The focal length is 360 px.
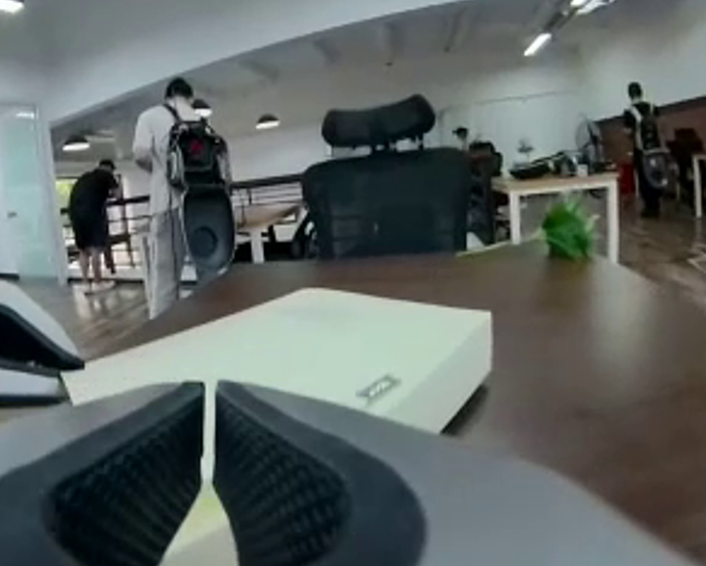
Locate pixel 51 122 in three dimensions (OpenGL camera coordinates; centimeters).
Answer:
(-355.6, 189.4, -308.1)

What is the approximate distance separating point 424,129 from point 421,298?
0.710 m

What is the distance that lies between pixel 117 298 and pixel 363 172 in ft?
10.063

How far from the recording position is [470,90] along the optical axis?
202.91 inches

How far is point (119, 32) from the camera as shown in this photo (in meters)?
2.638

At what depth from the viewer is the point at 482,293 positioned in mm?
593

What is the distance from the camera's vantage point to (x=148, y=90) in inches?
116.04

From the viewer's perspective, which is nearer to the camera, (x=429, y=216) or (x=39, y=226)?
(x=429, y=216)

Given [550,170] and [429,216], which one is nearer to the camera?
[429,216]

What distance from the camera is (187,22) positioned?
255.9 cm

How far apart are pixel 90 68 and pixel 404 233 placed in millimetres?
4000

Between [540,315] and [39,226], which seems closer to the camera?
[540,315]

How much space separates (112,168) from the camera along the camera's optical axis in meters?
3.279

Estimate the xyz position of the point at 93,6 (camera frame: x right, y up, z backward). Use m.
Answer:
(-2.663, 3.065, -2.551)

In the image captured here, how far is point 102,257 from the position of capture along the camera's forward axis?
12.301 ft

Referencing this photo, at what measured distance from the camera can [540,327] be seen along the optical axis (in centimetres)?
46.3

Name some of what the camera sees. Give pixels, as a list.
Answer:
- folder (322, 342)

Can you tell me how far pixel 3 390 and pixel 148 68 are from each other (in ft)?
12.349
